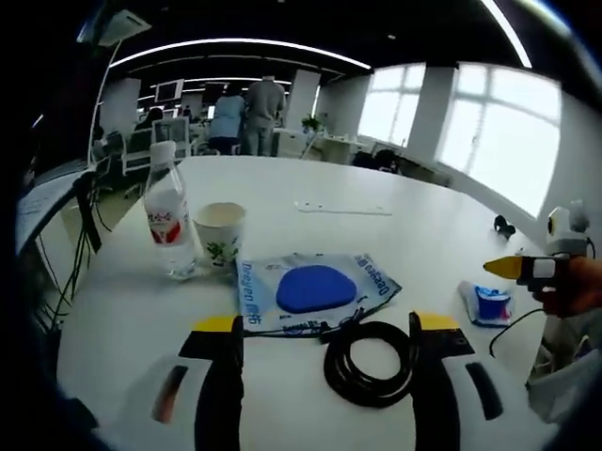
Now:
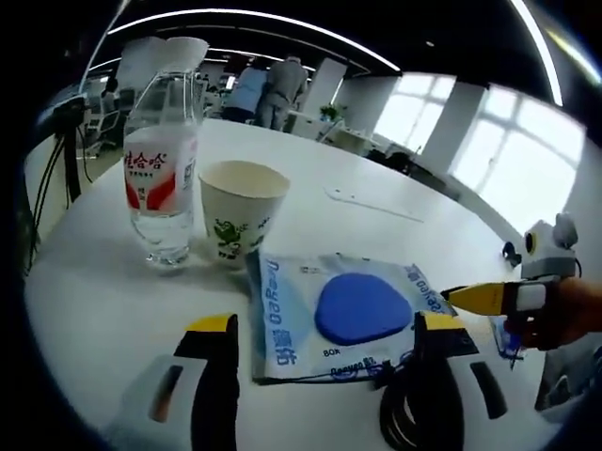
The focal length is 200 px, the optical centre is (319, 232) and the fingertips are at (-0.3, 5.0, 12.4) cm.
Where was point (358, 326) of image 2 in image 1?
[308, 300]
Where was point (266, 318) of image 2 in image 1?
[242, 297]
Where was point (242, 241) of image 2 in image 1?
[224, 254]
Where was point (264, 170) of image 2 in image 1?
[233, 206]
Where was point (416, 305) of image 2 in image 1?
[363, 285]
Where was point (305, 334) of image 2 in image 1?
[268, 306]
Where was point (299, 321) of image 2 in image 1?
[265, 299]
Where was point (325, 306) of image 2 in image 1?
[283, 289]
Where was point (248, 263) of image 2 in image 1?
[232, 267]
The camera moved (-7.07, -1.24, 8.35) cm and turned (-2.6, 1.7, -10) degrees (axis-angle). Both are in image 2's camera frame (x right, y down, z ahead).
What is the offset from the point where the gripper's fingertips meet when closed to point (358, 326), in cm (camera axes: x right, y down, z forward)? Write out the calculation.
Same point in image 1: (308, 300)
Lens distortion: too large to triangulate
Estimated depth ≈ 15.6 cm
Right of the camera ≈ 3.3 cm
Down from the camera ≈ 8.1 cm
Offset = (right, down, depth) - fingertips = (3.3, 8.1, 15.6) - (-0.3, 5.0, 12.4) = (3.6, 3.1, 3.2) cm
Is that point where the fingertips would close? no
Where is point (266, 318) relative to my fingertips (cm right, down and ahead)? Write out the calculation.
Same point in image 1: (242, 297)
Lens distortion: small
Corrected for the turn = (242, 297) rotated by (2.6, -1.7, 10) degrees = (227, 273)
Shift in y = 273 - 318 = -45 px
Pixels from centre = 273 - 232 = 41 px
Depth = (focal length * move down - pixels from centre * move ahead) / shift = (200 * (-1.24) - 41 * 8.35) / (-45) = (-248 - 342.35) / (-45) = -590.35 / (-45) = 13.1 cm
Right of the camera ≈ -3.8 cm
Down from the camera ≈ 6.2 cm
Offset = (right, down, depth) - fingertips = (-3.8, 6.2, 13.1) - (-0.3, 5.0, 12.4) = (-3.5, 1.2, 0.7) cm
Is that point where the fingertips would close? maybe
